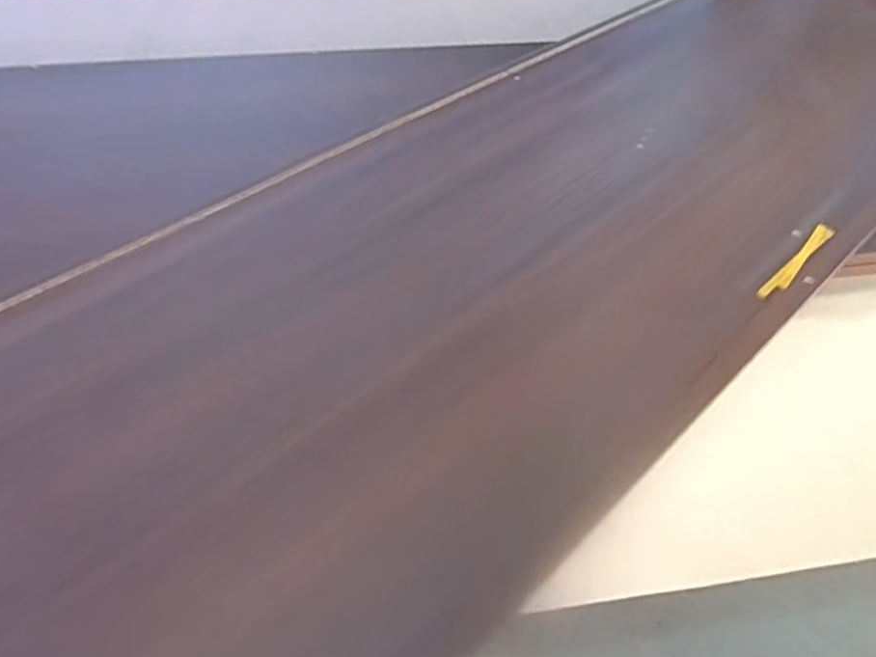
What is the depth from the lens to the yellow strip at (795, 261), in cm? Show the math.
Edge pixels: (829, 227), (763, 299)
Physical size across the view ≈ 11.8 cm
Size in pixels = √((829 - 763)² + (299 - 227)²) = 98 px
Focal length ≈ 630 px
Depth = focal length · physical size / size in pixels = 630 · 11.8 / 98 = 75.9 cm
